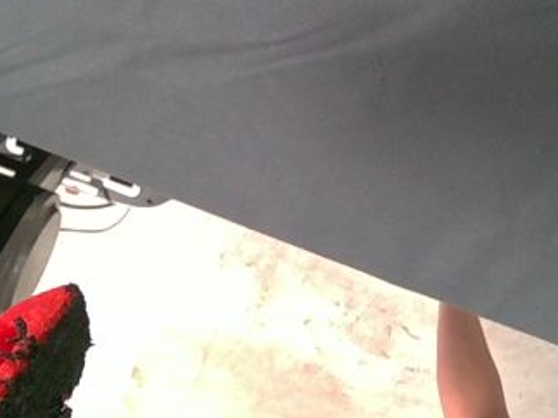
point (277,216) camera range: 26.1 cm.
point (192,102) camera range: 22.8 cm.
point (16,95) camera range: 23.7 cm.
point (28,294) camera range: 59.0 cm.
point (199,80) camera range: 22.1 cm.
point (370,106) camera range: 21.7 cm.
